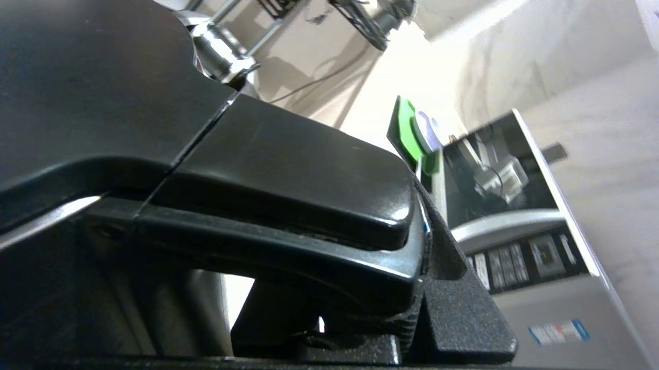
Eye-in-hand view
[INFO] camera distance difference the surface at x=334, y=107 vs the surface at x=483, y=172: 50.6 cm
[INFO] farther of the surface at x=557, y=306 and the surface at x=434, y=90: the surface at x=434, y=90
[INFO] the surface at x=490, y=21 camera distance: 129.3 cm
[INFO] the surface at x=613, y=228 camera distance: 80.8 cm
[INFO] the surface at x=422, y=37 depth value: 180.1 cm
[INFO] d(the surface at x=422, y=37, the surface at x=334, y=107): 96.4 cm
